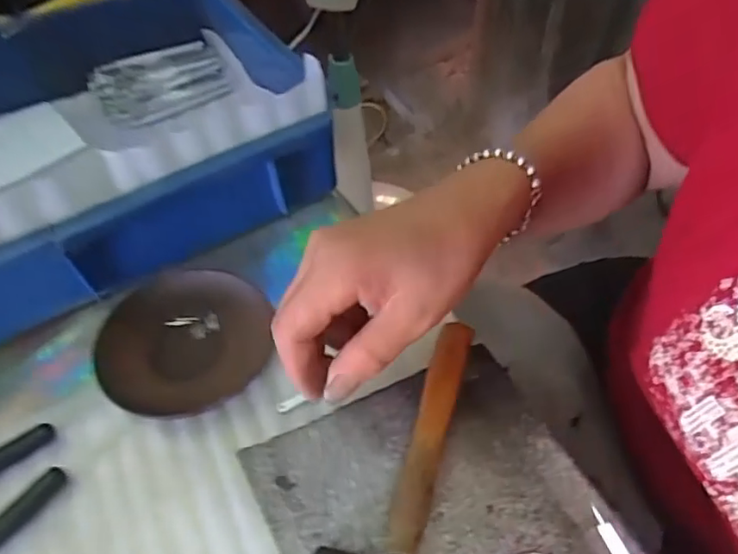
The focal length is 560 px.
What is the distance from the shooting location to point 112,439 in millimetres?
356

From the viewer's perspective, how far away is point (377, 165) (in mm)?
1326

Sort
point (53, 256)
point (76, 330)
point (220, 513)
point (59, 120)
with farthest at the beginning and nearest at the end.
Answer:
point (59, 120) > point (76, 330) > point (53, 256) > point (220, 513)

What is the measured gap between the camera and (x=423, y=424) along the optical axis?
0.281 meters

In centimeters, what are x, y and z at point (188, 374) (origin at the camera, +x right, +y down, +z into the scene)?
(-12.0, 6.6, 38.3)

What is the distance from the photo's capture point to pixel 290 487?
27.9cm

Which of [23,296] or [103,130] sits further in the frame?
[103,130]

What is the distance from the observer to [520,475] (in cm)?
27.7

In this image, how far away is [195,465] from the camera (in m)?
0.340

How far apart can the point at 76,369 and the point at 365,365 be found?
0.773ft

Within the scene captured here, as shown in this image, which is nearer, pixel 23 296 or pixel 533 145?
pixel 533 145

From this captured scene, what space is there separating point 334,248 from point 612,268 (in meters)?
0.401

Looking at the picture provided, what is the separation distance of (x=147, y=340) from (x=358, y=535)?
0.718 ft

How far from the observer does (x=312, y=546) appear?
0.259 meters

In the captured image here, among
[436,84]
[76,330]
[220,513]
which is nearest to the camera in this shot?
[220,513]

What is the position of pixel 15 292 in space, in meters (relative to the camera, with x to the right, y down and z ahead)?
(-0.224, 0.012, 0.379)

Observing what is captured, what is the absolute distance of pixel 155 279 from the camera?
0.426 meters

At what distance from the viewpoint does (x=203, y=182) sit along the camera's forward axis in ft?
1.283

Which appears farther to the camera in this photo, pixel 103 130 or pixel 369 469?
pixel 103 130

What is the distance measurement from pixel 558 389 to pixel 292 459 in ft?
0.745

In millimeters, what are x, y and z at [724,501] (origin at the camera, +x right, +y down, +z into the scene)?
(168, 106, 243)

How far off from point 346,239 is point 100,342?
0.779ft

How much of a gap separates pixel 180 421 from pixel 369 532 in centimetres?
15.3
